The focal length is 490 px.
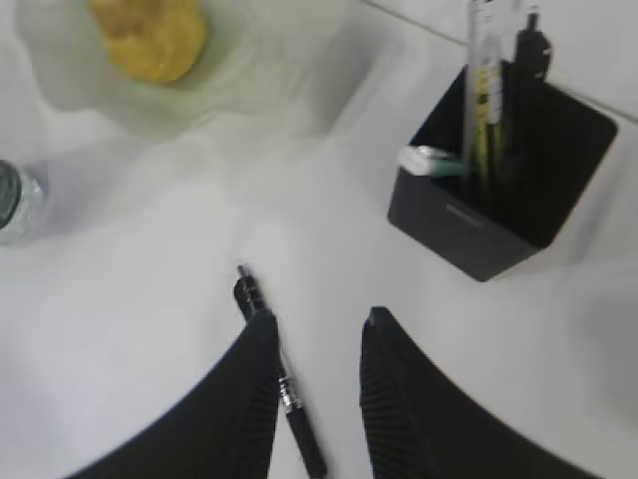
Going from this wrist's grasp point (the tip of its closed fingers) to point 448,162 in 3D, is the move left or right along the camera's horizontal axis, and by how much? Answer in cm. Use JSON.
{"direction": "right", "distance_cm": 6.4}

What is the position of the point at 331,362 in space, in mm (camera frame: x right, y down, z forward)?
(7, 87, 300)

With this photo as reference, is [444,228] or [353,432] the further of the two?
[353,432]

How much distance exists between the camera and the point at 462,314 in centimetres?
30.2

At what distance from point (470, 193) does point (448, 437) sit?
219 mm

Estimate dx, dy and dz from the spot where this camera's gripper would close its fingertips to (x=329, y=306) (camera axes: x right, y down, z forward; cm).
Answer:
(0.7, 2.9, 18.8)

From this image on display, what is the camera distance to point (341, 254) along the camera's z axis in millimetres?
318

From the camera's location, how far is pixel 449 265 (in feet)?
1.021

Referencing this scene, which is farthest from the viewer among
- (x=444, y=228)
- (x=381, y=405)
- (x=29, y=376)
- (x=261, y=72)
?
(x=261, y=72)

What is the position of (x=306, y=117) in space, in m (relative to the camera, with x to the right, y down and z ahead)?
(-0.010, -0.074, 0.349)

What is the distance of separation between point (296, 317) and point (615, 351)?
19.0cm

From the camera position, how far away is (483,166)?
0.853 feet

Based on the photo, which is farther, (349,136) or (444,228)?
(349,136)

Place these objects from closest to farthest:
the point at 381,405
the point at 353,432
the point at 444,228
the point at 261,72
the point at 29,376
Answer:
the point at 381,405 → the point at 444,228 → the point at 353,432 → the point at 29,376 → the point at 261,72

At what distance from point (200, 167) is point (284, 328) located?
127mm

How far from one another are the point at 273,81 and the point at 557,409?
0.281 metres

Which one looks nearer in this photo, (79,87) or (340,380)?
(340,380)

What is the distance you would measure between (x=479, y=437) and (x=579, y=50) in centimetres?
35.5

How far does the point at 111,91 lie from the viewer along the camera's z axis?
1.120 feet

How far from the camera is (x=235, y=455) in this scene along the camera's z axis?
6.7 centimetres

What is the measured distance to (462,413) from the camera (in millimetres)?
74

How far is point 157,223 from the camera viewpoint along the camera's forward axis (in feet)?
1.095

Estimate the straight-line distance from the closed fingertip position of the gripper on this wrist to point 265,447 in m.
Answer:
0.031

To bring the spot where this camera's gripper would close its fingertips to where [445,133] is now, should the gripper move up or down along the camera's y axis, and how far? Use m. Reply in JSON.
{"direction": "up", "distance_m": 0.068}

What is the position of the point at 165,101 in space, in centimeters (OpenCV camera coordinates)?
(-11.1, -8.6, 35.4)

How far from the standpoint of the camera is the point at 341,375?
29.7cm

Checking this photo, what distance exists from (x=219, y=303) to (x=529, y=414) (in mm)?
197
